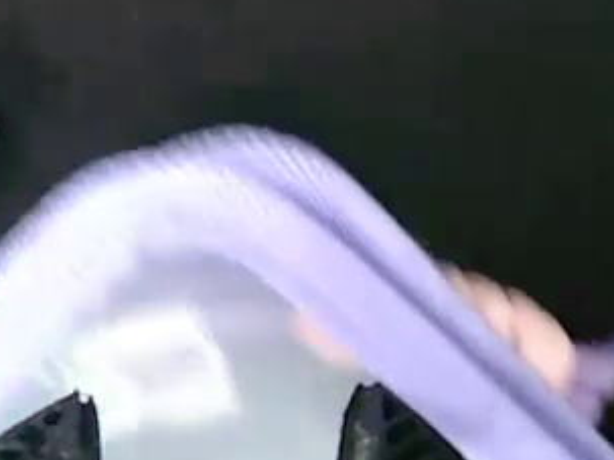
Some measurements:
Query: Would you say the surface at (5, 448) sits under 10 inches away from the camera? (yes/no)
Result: yes
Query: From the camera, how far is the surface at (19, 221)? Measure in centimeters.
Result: 13.7 centimeters
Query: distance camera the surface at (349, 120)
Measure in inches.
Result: 5.1 inches
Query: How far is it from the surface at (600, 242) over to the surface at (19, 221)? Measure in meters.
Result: 0.085 meters
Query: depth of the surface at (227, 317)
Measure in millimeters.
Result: 145 millimeters
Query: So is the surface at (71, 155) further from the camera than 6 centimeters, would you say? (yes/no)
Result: yes
